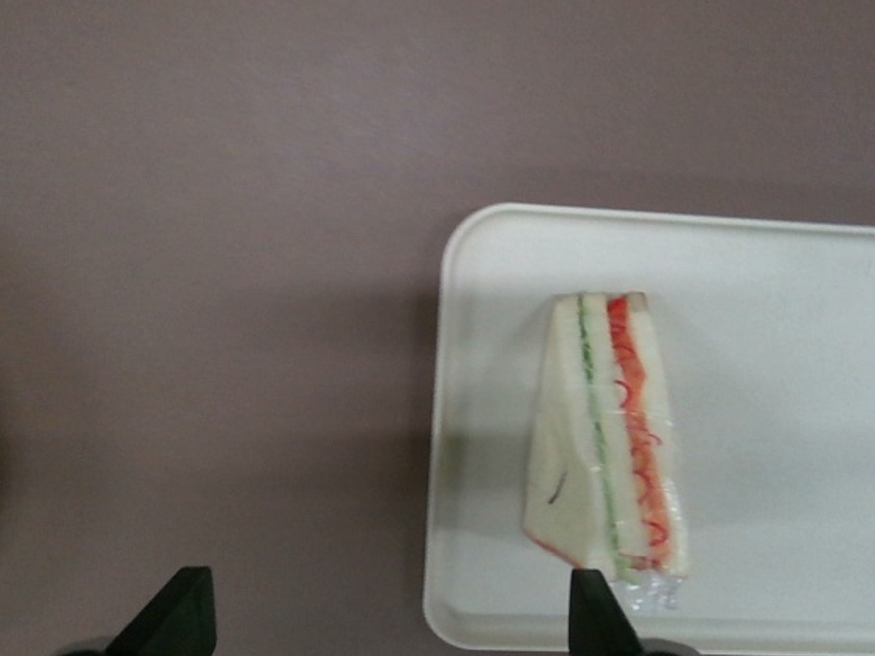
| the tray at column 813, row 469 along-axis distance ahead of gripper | 19 cm. |
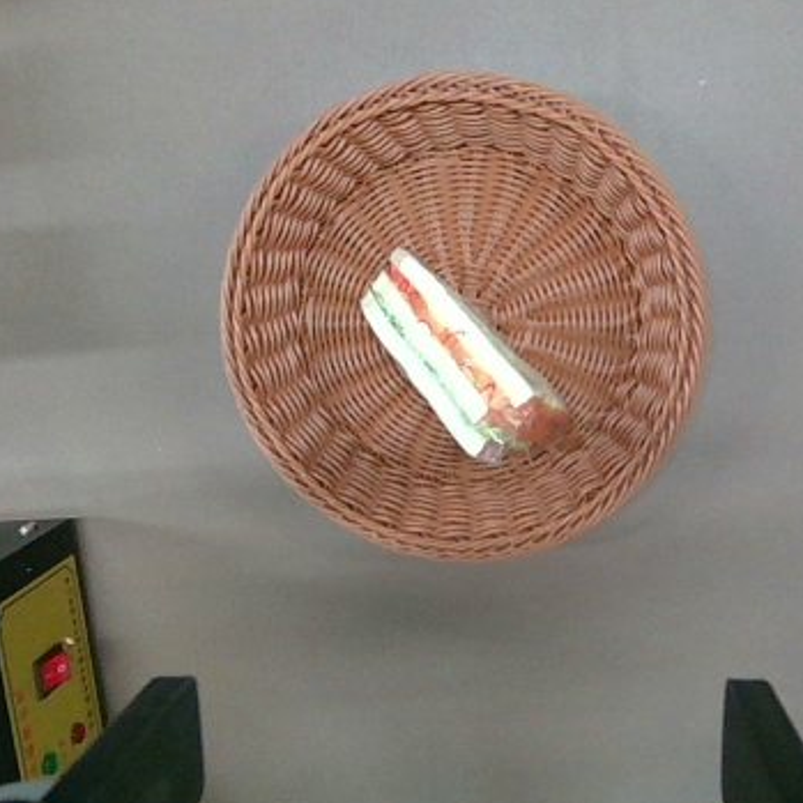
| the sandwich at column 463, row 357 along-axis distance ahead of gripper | 34 cm. |
